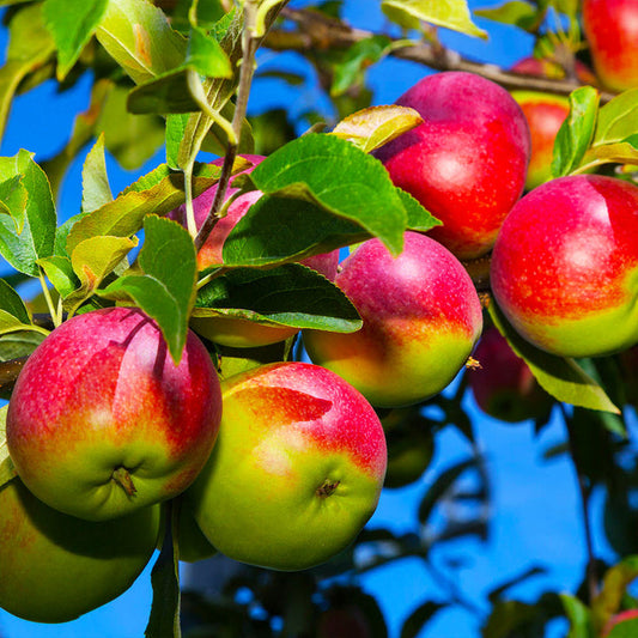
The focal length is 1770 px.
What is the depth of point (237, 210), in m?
0.563
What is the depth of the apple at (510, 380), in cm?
82.1
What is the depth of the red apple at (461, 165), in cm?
63.8
